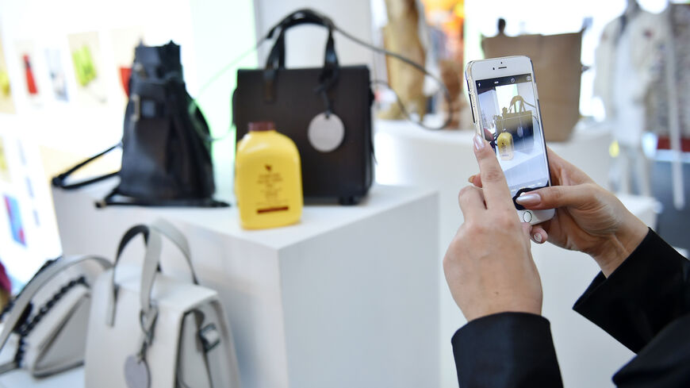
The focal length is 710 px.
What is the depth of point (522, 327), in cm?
48.2
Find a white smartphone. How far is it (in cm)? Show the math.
Position in the image: (511, 124)
Edges: (493, 58), (539, 221)
Apparent size = √((539 − 493)² + (221 − 58)²) = 169 px
True size ≈ 13.5 cm
Distance from the camera = focal length × true size / apparent size = 710 × 13.5 / 169 = 56.7 cm
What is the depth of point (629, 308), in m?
0.570
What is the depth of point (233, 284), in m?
0.782
